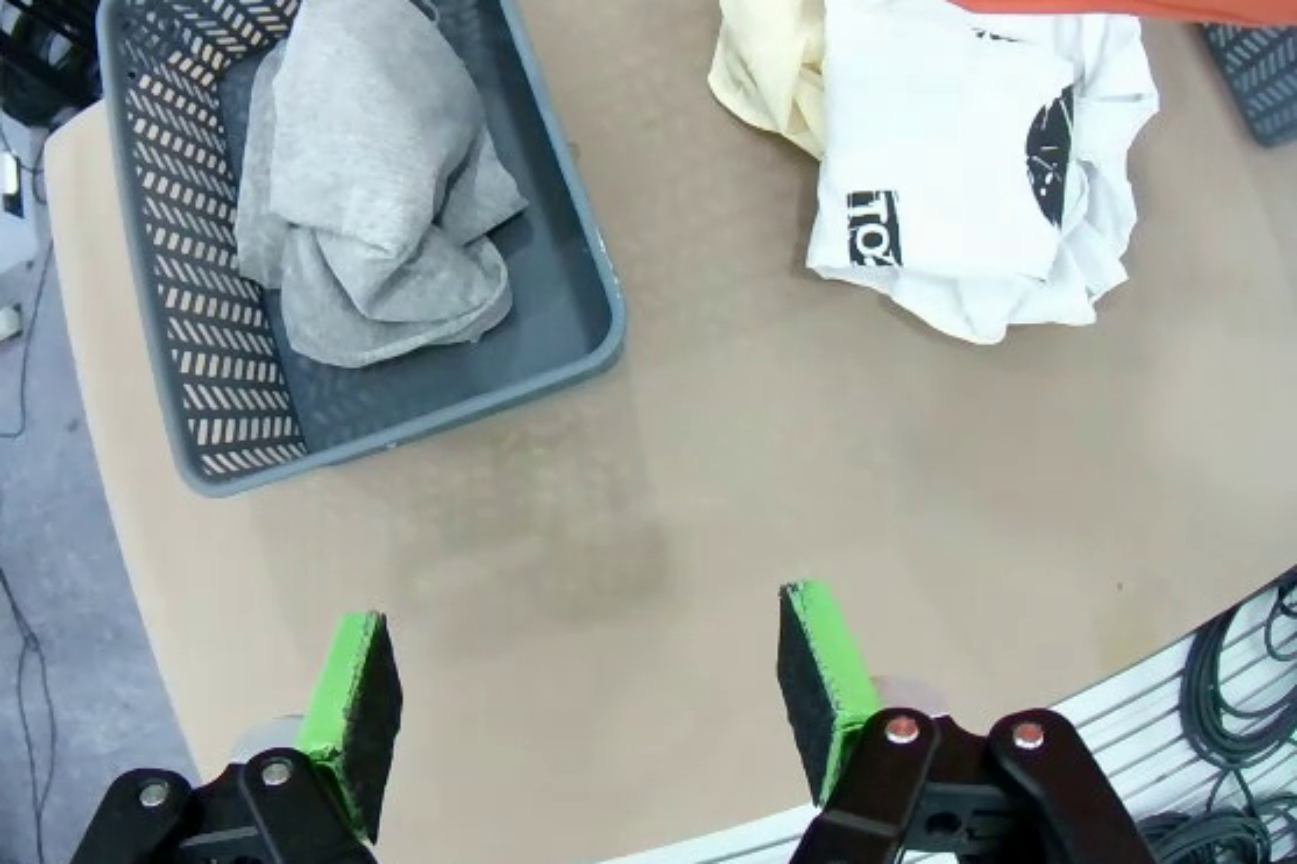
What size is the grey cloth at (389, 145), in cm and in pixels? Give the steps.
Real size ≈ 20.0 cm
Opposite edges: (358, 366), (410, 4)
Size in pixels = sqrt((410 - 358)^2 + (366 - 4)^2) = 366 px
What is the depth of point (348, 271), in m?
0.41
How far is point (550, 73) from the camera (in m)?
0.49
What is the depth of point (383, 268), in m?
0.40
